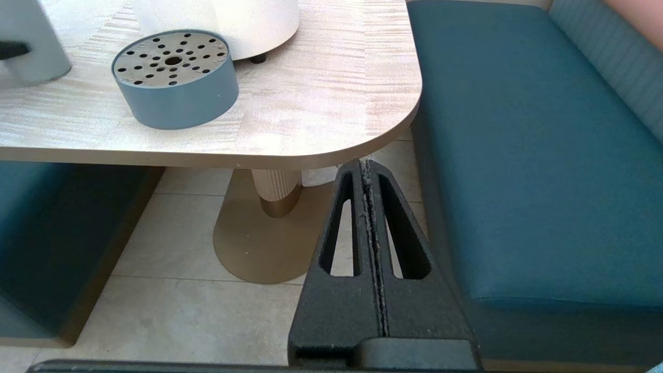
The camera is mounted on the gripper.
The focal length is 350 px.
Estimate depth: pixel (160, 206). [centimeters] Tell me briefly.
123.5 cm from the camera.

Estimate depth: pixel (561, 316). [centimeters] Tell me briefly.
58.4 cm from the camera.

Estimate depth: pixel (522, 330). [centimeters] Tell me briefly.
64.4 cm from the camera.

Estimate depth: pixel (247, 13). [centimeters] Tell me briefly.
40.3 cm from the camera.

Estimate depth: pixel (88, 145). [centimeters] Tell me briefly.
34.8 cm from the camera.

